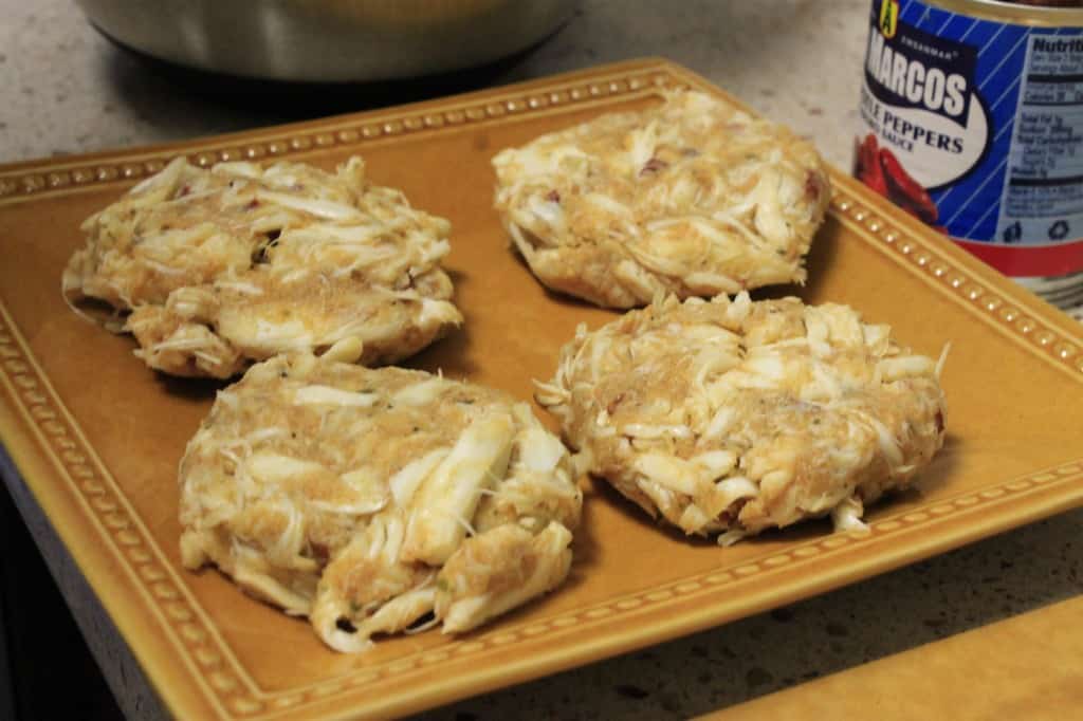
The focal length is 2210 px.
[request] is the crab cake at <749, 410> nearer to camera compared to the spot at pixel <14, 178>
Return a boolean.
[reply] True
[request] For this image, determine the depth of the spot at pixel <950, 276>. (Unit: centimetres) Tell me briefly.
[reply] Close to 54.4 cm.
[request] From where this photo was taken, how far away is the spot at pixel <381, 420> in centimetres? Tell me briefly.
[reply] Its depth is about 46.9 cm.
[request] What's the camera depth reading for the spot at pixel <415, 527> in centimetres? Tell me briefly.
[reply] Somewhere near 44.6 cm.
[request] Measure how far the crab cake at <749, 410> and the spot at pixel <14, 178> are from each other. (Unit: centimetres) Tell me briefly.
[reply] ~21.2 cm
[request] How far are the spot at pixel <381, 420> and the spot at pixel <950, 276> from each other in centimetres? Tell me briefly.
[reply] Straight line: 15.7 cm.
